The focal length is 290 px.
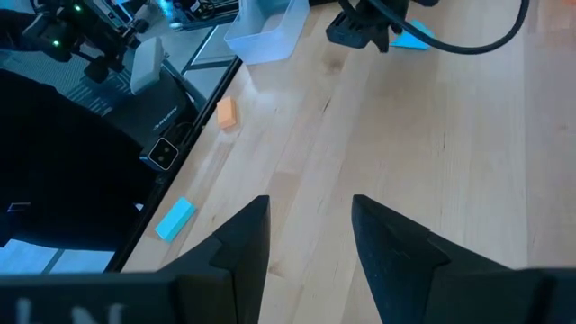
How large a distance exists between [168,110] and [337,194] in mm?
857

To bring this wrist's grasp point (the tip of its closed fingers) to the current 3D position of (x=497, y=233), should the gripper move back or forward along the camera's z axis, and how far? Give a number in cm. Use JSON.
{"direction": "forward", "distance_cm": 15.7}

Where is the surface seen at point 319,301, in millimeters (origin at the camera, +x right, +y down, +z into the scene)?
(34, 144, 295)

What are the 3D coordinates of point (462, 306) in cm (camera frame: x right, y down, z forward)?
(3.1, 2.6, 5.1)

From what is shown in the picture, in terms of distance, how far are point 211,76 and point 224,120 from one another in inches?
76.72

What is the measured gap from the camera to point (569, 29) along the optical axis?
0.35 meters

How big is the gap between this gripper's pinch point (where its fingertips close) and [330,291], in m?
0.22

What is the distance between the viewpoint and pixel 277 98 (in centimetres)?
50.1

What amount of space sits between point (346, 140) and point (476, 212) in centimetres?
17.2

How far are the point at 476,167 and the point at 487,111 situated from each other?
3.13 inches

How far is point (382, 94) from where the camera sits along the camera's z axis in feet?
1.36

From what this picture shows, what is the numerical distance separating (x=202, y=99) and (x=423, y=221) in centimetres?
107.3

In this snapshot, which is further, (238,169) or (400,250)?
(238,169)

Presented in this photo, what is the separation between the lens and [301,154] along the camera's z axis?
412 mm

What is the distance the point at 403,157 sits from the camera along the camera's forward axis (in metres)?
0.35

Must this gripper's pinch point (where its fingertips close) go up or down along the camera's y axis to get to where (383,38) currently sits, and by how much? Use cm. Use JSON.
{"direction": "up", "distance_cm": 16.7}

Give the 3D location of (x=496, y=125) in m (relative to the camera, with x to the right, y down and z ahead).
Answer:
(0.236, -0.039, 0.323)

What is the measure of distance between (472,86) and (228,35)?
43.5cm

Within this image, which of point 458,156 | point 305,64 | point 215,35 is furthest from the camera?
point 215,35

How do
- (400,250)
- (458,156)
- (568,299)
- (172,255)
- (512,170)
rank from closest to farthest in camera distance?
(568,299) < (400,250) < (512,170) < (458,156) < (172,255)

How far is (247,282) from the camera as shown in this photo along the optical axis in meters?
0.07

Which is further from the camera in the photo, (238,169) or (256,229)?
(238,169)

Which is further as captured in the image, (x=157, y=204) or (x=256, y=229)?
(x=157, y=204)

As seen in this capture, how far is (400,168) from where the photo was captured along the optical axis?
0.34m

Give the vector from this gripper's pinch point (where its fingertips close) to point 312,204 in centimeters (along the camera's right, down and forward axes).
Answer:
(2.3, 3.6, 25.1)

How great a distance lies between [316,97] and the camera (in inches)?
18.27

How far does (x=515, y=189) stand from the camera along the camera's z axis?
0.919 ft
